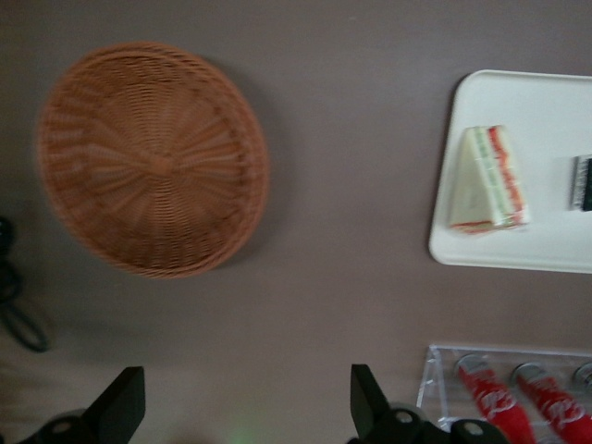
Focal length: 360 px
**Confirm or deny: the sandwich at (487, 180) is wider than 6 in. (Y/N)**
N

**What's the depth to the sandwich at (487, 180)? Tell me briefly.**
Roughly 17.4 in.

**In this picture, how far from the camera is the cream tray at (547, 251)? Answer in a sentence.**
Its depth is about 20.7 in.

